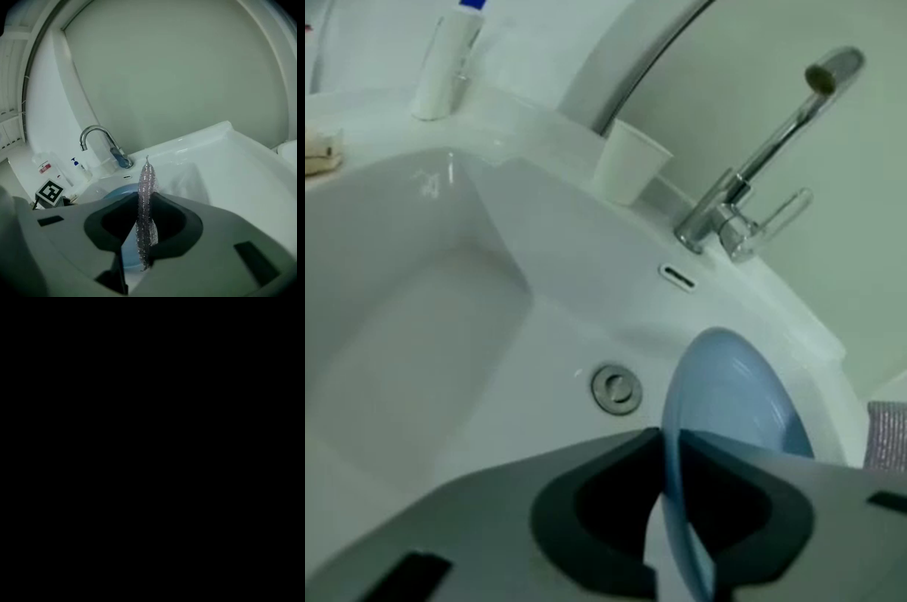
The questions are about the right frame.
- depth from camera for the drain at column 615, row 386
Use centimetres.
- Maybe 25.9 cm.
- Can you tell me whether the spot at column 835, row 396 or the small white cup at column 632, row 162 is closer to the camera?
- That would be the small white cup at column 632, row 162.
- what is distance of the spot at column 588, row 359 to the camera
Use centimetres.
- Somewhere near 26.8 cm.
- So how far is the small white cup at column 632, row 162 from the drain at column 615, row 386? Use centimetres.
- Somewhere around 24.5 cm.
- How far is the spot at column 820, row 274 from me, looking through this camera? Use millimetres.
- Maybe 390 mm.
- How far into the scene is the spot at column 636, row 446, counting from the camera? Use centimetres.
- 8.2 cm or so.
